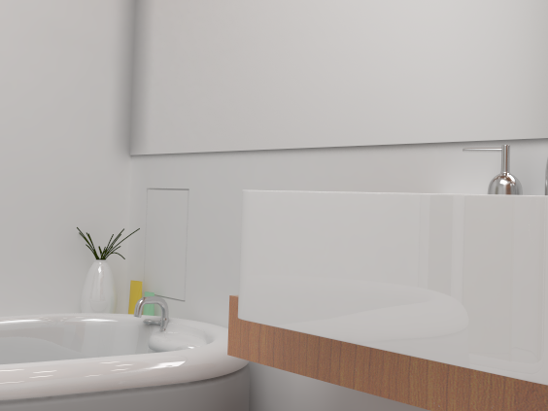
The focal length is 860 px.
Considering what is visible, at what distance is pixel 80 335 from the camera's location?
2.42 meters

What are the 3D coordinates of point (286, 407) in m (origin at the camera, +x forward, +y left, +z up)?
(2.19, -0.03, -0.51)

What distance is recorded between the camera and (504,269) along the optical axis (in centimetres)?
106

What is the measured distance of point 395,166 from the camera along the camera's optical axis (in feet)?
6.33

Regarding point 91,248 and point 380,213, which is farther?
point 91,248

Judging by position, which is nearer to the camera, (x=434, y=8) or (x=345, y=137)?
(x=434, y=8)

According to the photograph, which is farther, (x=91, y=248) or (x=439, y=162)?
(x=91, y=248)

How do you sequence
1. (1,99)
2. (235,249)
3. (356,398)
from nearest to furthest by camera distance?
(356,398) < (235,249) < (1,99)

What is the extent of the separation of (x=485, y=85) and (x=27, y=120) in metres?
1.44

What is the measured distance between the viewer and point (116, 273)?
279 cm

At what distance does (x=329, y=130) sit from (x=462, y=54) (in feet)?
1.36

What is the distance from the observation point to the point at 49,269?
8.66 feet

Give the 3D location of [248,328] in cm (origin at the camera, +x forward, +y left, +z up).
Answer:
(174, 5, -25)

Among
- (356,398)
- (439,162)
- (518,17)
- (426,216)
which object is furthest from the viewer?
(356,398)

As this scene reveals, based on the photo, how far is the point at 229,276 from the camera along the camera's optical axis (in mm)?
2389

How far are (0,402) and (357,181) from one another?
0.92 meters

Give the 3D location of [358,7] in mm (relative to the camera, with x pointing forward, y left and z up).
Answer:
(2018, -197, 466)

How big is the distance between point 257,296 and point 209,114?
1.13 metres

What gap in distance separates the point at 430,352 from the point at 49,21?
188 centimetres

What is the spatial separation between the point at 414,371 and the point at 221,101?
4.00 feet

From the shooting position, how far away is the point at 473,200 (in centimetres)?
110

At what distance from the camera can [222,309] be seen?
7.90ft

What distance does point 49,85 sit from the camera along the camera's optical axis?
262cm
